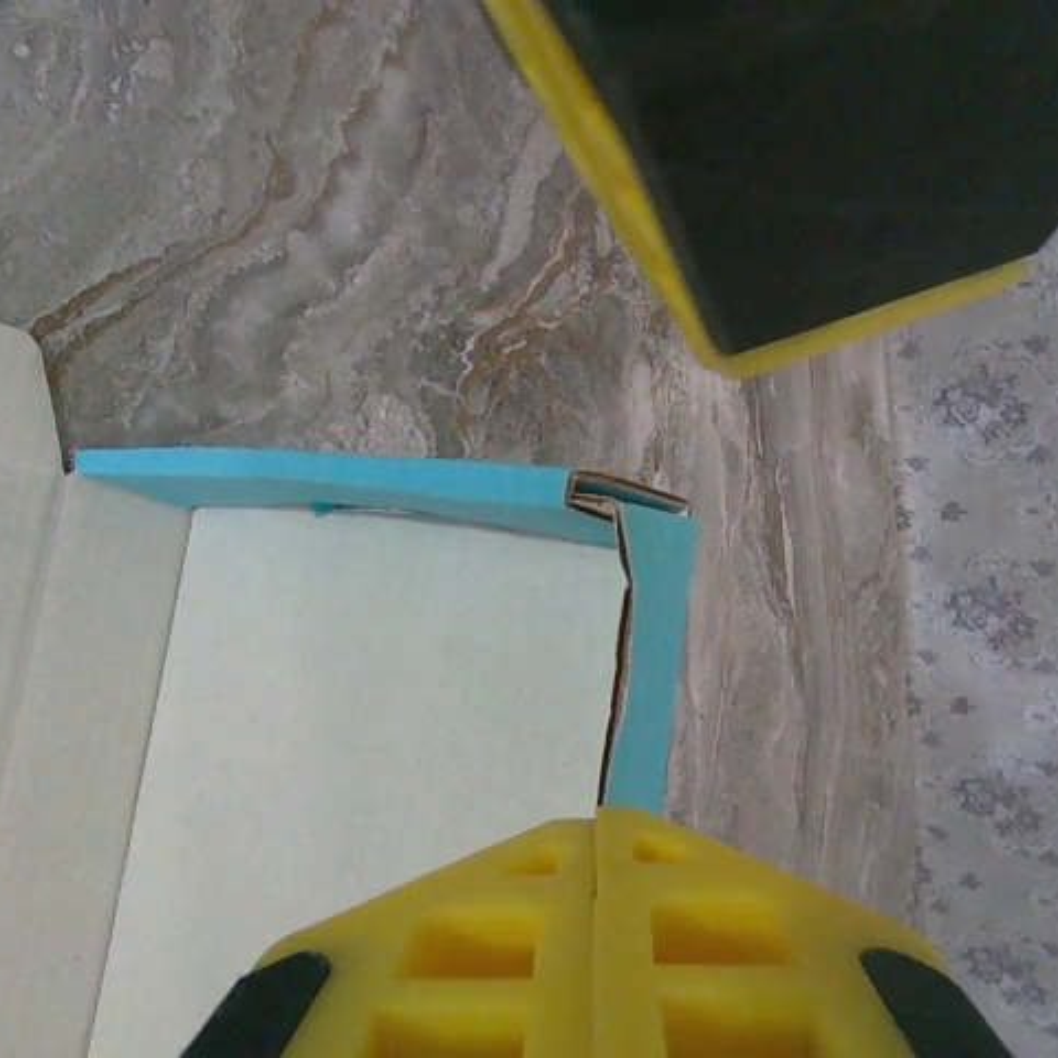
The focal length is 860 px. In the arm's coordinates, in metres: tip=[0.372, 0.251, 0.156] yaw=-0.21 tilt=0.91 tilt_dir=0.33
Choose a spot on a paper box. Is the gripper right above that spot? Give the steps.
Paper box: pixel (206, 693)
Spot straight below the gripper: (129, 693)
Offset right in the image ≈ 0.008 m
Offset up in the image ≈ 0.001 m
Image right, in the arm's axes = (cos(yaw), sin(yaw)) = (cos(-0.21), sin(-0.21)) = (0.978, -0.208)
Image up, in the arm's axes = (-sin(yaw), cos(yaw)) = (0.208, 0.978)
Move = offset right × image right + offset up × image up = 0.008 × (0.978, -0.208) + 0.001 × (0.208, 0.978) = (0.008, -0.001) m
New position = tip + move = (0.372, 0.251) + (0.008, -0.001) = (0.380, 0.250) m
Distance to move = √(0.008² + (-0.001)²) = 0.008 m
Lined up (within 0.02 m)? 0.008 < 0.02, so yes
